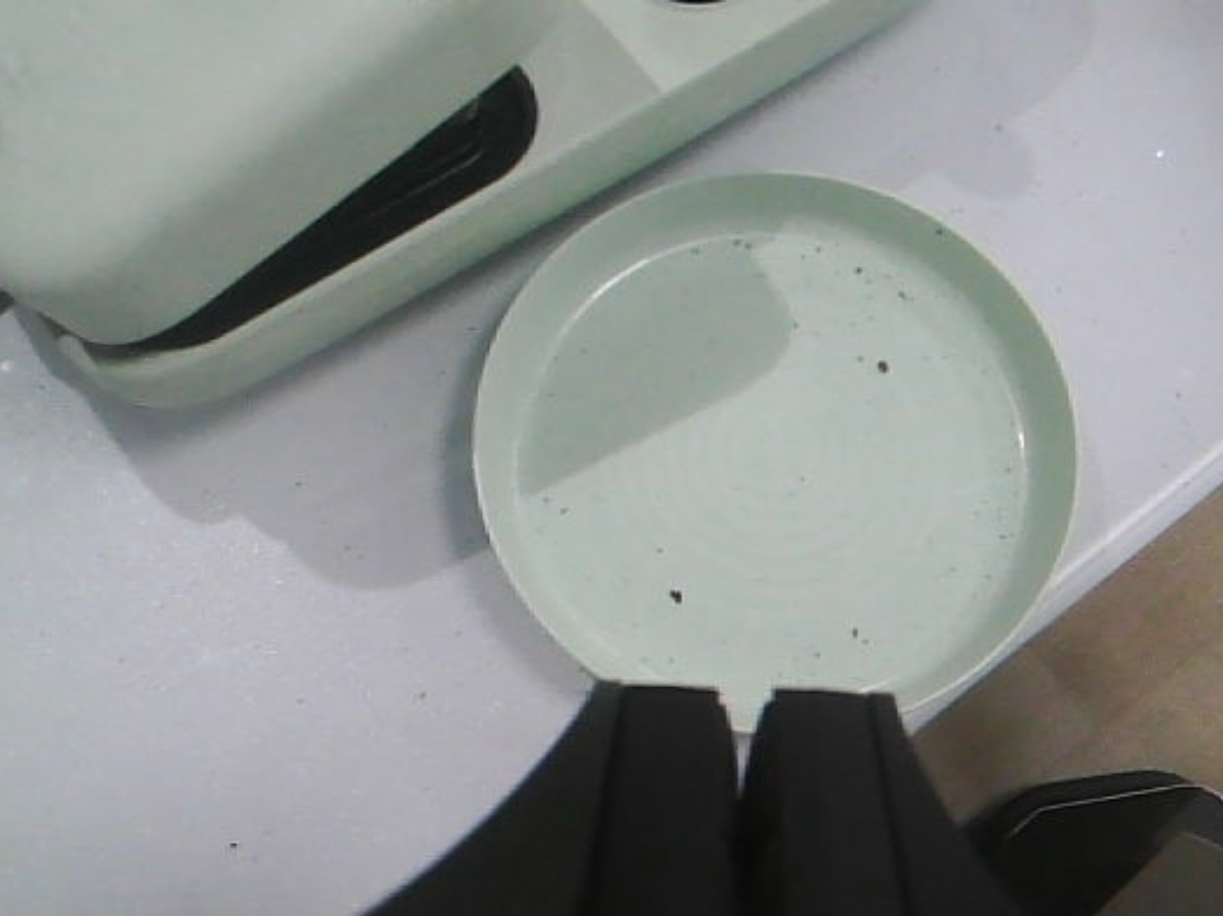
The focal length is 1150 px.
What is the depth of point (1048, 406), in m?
0.365
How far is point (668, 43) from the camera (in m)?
0.346
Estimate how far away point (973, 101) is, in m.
0.419
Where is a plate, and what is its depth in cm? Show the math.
Pixel: (779, 450)
Opposite edges: (479, 485), (1069, 412)
Size in the image = √((1069 − 479)² + (485 − 412)²) = 594 px
Real size ≈ 18.3 cm
Depth = focal length × real size ÷ size in the image = 1150 × 18.3 ÷ 594 = 35.4 cm
